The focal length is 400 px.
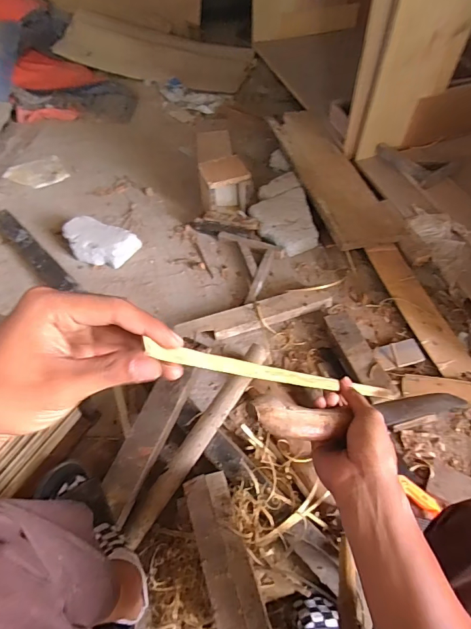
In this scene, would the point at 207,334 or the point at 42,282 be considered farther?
the point at 42,282

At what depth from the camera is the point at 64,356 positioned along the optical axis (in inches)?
9.52

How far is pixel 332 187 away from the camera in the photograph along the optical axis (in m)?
1.200

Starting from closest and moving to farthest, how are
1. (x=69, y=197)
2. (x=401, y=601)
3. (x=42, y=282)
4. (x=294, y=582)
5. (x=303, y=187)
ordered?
(x=401, y=601), (x=294, y=582), (x=42, y=282), (x=303, y=187), (x=69, y=197)

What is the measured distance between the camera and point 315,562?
2.191 feet

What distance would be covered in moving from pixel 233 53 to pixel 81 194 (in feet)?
3.483

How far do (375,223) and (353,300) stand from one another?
247 mm

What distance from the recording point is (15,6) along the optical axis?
1.770 metres

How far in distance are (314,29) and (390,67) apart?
2.887 feet

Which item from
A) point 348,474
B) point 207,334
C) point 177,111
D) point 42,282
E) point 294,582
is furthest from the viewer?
point 177,111

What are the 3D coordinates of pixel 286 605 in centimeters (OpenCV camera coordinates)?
(8.6, 49.1, 67.2)

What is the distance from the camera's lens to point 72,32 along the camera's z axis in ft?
6.139

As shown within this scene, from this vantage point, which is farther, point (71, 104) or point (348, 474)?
point (71, 104)

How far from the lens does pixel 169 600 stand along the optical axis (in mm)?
683

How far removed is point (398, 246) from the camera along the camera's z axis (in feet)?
3.706

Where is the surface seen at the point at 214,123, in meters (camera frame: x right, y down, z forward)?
(-0.085, -0.763, 1.587)

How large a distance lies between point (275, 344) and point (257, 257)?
0.969 feet

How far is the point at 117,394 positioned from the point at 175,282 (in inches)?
14.24

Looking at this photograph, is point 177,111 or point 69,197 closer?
point 69,197

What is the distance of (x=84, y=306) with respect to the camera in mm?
237

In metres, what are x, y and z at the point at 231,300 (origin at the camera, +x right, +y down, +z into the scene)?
(-0.010, -0.038, 1.081)

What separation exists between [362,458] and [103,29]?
7.404ft

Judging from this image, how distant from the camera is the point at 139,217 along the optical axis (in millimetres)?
1278
